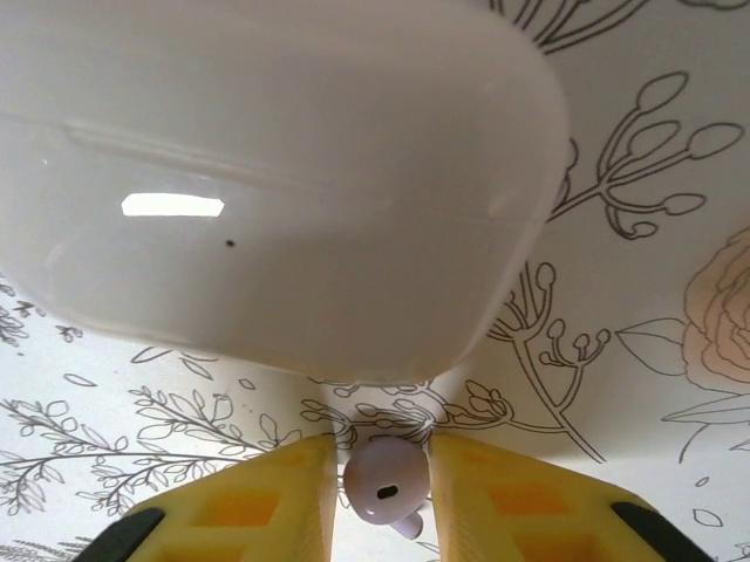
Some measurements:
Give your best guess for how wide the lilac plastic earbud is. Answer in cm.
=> 1.7
